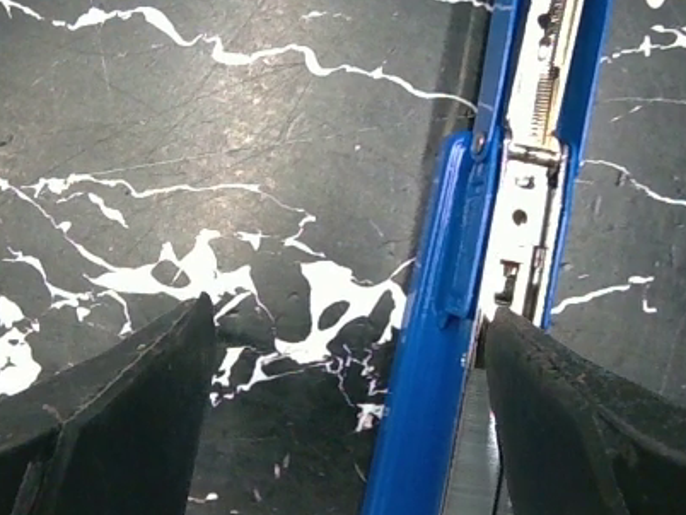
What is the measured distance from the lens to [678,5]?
0.183m

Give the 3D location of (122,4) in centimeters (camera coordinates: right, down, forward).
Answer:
(-5.7, -6.5, 17.0)

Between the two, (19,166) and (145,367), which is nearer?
(145,367)

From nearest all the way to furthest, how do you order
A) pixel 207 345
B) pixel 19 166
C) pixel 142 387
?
pixel 142 387
pixel 207 345
pixel 19 166

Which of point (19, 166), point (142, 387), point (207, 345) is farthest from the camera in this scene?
point (19, 166)

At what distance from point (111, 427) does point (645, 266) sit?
149 mm

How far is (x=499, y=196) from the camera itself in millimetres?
153

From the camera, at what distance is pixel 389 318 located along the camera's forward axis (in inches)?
6.99

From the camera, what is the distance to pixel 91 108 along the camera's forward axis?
0.170 meters

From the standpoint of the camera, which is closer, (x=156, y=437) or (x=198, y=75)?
(x=156, y=437)

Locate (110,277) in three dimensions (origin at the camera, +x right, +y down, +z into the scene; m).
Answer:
(-0.059, 0.005, 0.171)

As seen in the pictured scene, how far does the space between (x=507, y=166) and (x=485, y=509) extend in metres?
0.082

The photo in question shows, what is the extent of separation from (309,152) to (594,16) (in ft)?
0.252

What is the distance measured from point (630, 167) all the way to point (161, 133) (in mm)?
127

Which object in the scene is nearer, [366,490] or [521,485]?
[521,485]

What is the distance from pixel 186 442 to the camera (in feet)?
0.422

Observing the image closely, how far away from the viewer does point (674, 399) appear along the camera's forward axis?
18.5 cm

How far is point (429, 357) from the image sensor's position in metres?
0.167

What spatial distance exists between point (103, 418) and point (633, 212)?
0.494 feet

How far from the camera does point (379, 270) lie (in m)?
0.177

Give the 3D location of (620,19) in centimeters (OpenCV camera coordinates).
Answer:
(7.7, -6.6, 18.2)

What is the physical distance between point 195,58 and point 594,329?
129 millimetres

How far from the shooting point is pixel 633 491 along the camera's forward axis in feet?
0.232
